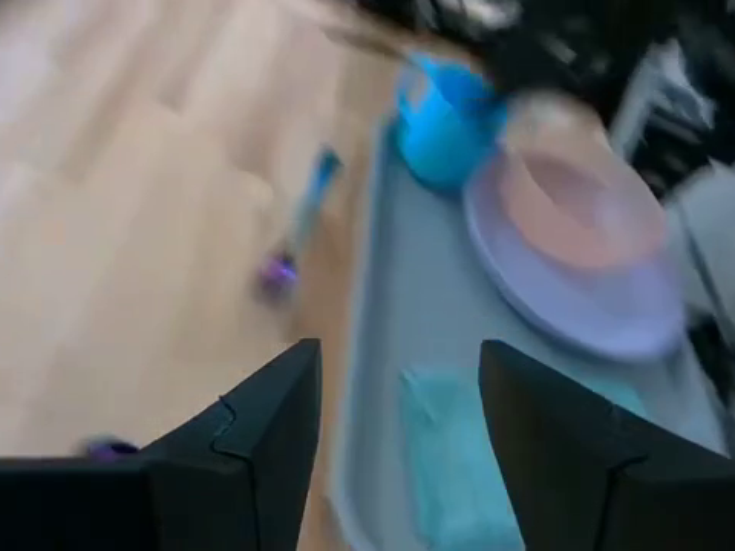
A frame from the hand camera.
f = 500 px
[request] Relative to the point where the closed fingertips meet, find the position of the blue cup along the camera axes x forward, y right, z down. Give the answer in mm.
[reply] (336, 67, -155)
